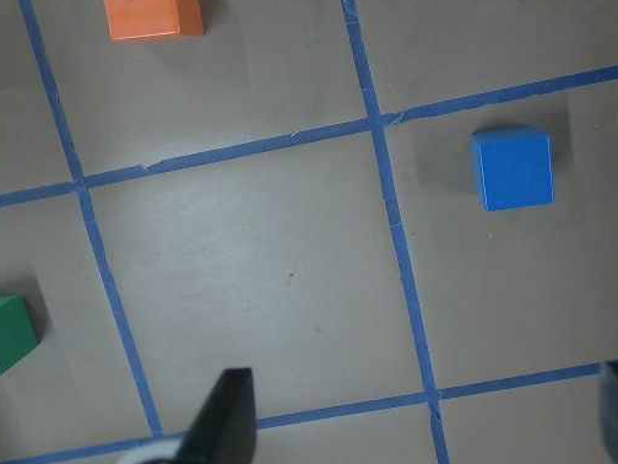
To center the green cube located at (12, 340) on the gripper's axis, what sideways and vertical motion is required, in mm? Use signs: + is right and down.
(-314, 113)

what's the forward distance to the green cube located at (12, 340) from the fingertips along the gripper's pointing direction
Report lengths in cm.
29.2

